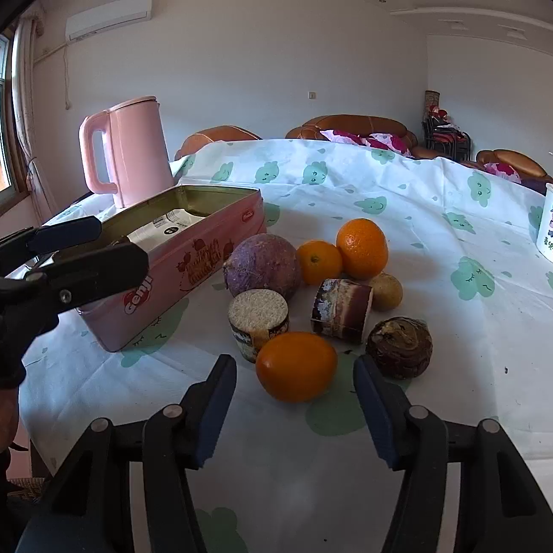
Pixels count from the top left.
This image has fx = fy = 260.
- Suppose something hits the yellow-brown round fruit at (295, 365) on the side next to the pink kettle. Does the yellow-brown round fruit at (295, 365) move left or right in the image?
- Right.
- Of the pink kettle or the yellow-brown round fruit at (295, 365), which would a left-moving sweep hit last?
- The pink kettle.
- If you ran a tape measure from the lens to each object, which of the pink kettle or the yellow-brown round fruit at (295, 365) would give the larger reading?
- The pink kettle.
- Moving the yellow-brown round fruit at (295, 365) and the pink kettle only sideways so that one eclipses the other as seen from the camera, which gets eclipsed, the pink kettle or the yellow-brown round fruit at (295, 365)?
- The pink kettle.
